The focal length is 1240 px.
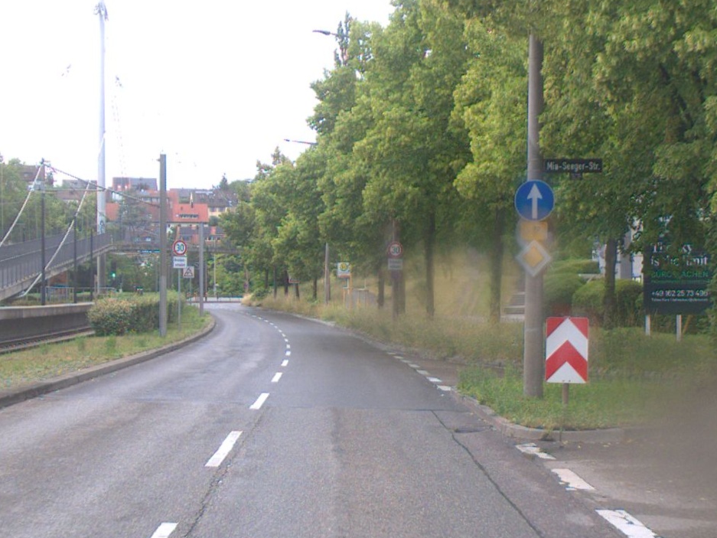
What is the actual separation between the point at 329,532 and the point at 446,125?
2945 cm

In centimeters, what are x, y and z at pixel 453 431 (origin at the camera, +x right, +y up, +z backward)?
(123, -200, -1591)

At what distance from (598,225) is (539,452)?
18.4 metres

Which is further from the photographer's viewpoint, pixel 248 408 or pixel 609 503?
pixel 248 408

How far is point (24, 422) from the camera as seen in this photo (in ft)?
50.8

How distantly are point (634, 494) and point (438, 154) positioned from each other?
87.7ft

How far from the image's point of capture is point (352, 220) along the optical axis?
4536 centimetres

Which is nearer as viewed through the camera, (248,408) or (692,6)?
(692,6)

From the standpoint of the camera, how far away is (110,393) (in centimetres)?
2041

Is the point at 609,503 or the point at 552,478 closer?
the point at 609,503

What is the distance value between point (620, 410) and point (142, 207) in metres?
26.0

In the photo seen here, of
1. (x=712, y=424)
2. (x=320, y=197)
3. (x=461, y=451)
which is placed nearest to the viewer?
(x=461, y=451)

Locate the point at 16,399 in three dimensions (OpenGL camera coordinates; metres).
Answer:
(-4.76, -1.72, -17.16)

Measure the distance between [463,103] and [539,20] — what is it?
1770 centimetres

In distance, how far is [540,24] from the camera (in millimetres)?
17236

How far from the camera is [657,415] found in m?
15.4

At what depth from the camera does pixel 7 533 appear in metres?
8.29

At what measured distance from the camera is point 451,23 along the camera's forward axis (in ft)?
54.4

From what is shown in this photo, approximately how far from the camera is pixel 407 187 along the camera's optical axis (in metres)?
36.8

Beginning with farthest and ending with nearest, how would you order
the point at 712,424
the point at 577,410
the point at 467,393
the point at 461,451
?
the point at 467,393 > the point at 577,410 > the point at 712,424 > the point at 461,451

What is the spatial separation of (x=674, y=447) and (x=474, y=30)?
6.31m

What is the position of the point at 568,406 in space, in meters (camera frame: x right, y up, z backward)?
(2.88, -1.80, -16.94)

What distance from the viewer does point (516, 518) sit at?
30.8 feet
